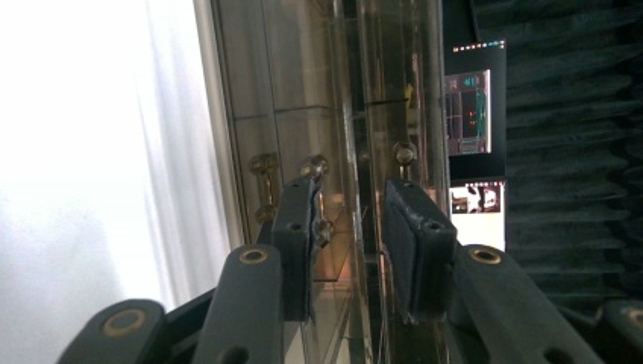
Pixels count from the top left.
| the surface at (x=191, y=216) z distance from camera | 5.1 inches. |
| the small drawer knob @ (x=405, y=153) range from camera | 4.9 inches. |
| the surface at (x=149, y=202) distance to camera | 4.3 inches. |
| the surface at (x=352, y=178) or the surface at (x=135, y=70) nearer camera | The surface at (x=135, y=70). |
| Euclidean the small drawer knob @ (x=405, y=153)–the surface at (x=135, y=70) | 3.8 inches. |
